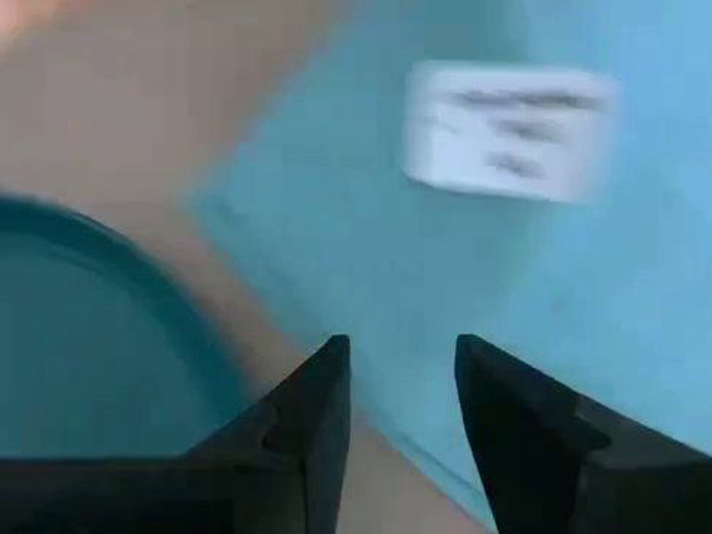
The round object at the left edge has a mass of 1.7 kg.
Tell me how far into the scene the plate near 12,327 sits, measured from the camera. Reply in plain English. I'd estimate 162 millimetres.
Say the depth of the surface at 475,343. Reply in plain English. It's 98 millimetres away.
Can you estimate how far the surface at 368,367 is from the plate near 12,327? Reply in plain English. Roughly 122 millimetres in a straight line.
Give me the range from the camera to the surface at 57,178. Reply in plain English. Somewhere near 181 millimetres.
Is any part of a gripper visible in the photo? Yes, it is.
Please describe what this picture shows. A blurry view past two dark gripper fingers shows a light blue, cloth-like sheet with a white label bearing dark markings, beside part of a round teal object on a brownish surface.
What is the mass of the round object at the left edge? The mass of the round object is 1.7 kg.
